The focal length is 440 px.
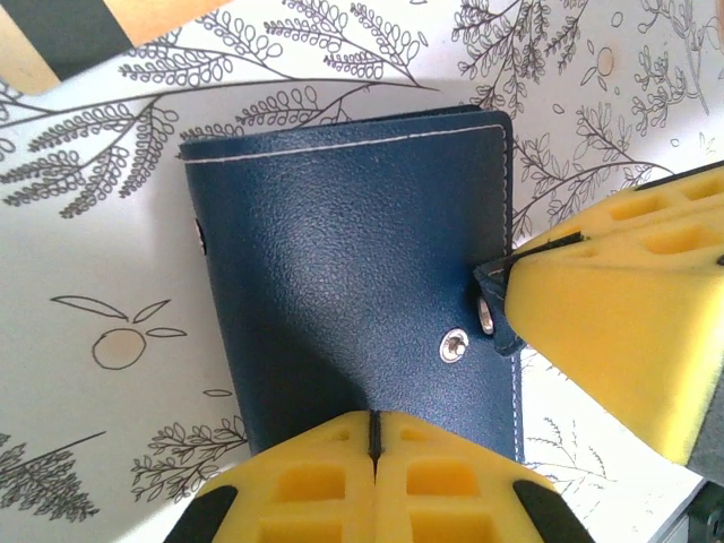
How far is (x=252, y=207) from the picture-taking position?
0.240 feet

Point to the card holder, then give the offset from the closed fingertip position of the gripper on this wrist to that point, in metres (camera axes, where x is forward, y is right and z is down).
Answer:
(339, 260), offset (-0.011, -0.007, -0.036)

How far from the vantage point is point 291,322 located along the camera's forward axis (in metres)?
0.081

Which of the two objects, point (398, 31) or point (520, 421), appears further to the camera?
point (520, 421)

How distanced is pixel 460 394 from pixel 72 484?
8.2 cm

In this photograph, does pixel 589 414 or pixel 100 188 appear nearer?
pixel 100 188

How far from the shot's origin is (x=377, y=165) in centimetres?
8.2

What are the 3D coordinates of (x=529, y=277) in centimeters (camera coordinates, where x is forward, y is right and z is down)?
(8.4, 3.2, 0.1)

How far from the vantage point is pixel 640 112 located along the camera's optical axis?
158mm

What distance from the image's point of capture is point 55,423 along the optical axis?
77mm

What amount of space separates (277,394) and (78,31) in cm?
6.9

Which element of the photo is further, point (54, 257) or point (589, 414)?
point (589, 414)

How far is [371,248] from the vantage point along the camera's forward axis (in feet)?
0.281

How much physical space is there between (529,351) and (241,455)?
98 mm

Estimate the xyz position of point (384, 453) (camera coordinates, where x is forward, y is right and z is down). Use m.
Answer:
(0.071, 0.003, 0.029)

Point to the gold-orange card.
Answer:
(170, 11)

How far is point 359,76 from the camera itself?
3.78 inches

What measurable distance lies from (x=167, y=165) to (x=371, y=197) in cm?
3.7

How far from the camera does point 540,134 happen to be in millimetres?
131
